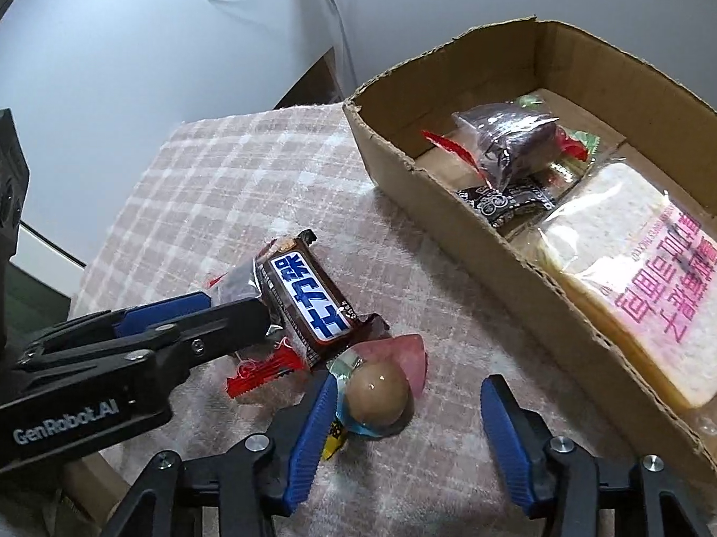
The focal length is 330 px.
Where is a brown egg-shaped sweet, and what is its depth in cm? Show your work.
Position in the image: (378, 388)
Edge pixels: (372, 362), (381, 427)
Apparent size = √((381 - 372)² + (427 - 362)²) = 66 px
Actual size ≈ 2.7 cm
Distance from the camera = focal length · actual size / apparent size = 330 · 2.7 / 66 = 13.5 cm
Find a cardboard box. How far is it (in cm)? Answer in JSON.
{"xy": [561, 52], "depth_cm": 16.0}
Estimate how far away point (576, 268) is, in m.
0.109
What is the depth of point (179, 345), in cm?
8.4
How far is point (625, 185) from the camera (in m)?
0.120
